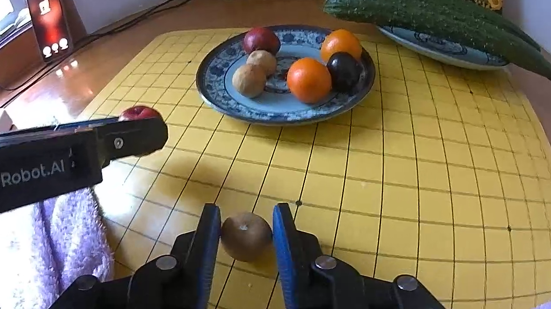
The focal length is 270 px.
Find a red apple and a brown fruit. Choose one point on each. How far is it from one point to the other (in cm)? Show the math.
Red apple: pixel (260, 38), depth ≈ 22.1 cm
Brown fruit: pixel (246, 234), depth ≈ 11.2 cm
Difference in the image plane ≈ 13.0 cm
Depth difference = 22.1 - 11.2 = 10.9 cm
Straight-line distance = √(difference in the image plane² + depth difference²) = √(13.0² + 10.9²) = 17.0 cm
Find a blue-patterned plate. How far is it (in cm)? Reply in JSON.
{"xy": [278, 107], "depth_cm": 19.5}
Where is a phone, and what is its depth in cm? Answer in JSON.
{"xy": [50, 28], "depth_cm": 37.7}
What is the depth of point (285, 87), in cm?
21.0
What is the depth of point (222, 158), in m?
0.177
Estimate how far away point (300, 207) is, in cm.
14.4
